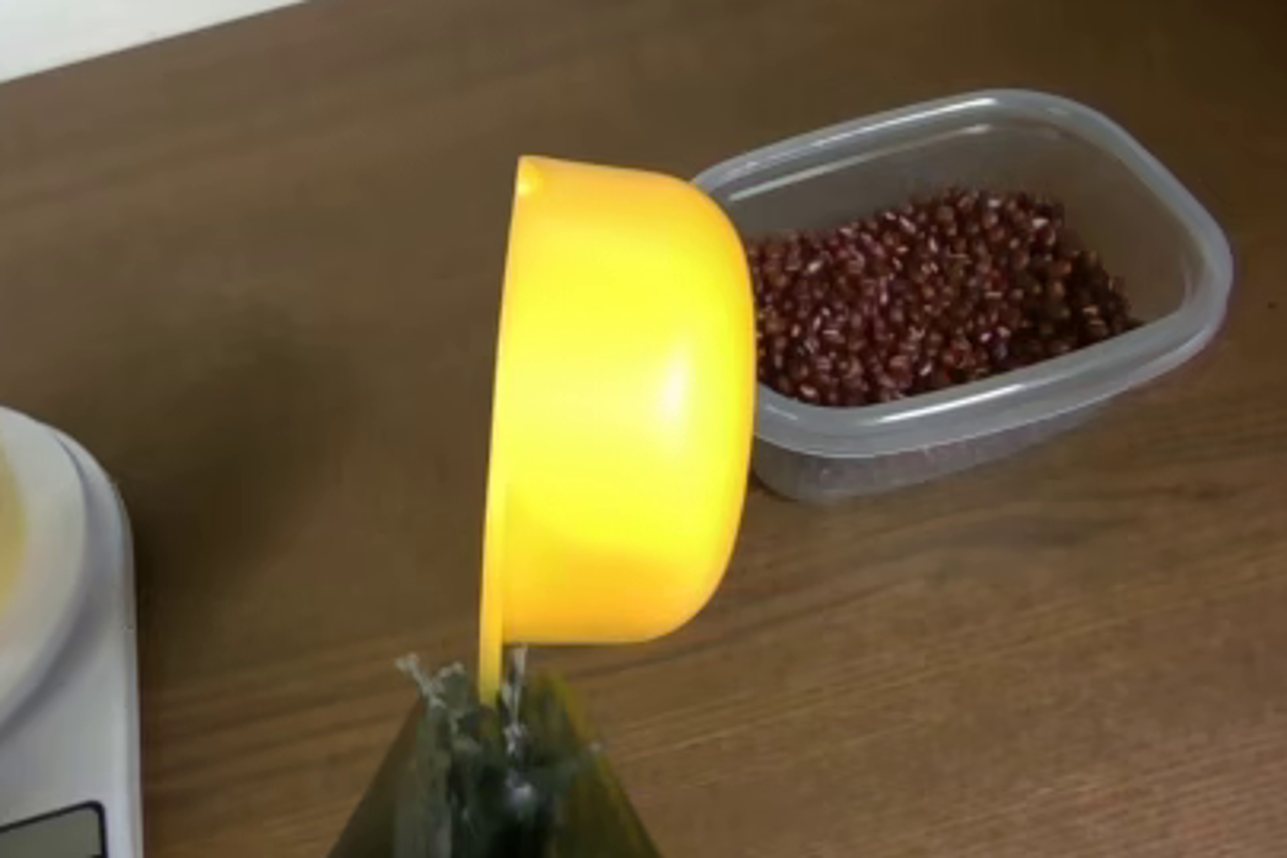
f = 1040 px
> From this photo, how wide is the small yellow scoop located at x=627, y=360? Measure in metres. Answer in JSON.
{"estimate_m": 0.024}
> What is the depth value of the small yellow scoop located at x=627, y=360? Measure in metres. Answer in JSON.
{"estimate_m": 0.092}
